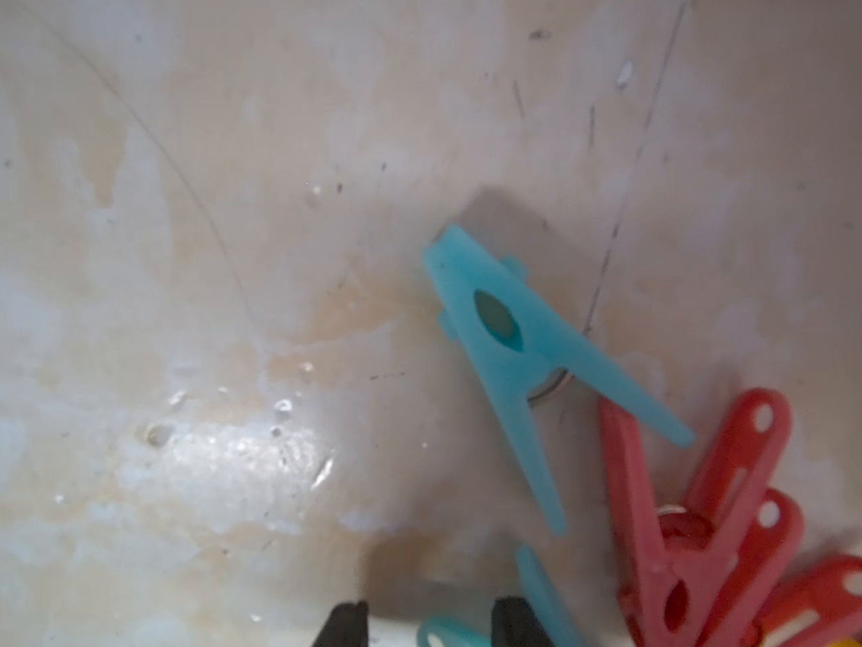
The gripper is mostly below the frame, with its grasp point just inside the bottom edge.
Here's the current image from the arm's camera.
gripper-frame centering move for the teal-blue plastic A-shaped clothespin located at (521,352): right by 11mm, then up by 58mm
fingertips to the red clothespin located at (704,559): 53mm
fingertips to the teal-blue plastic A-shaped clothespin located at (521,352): 60mm
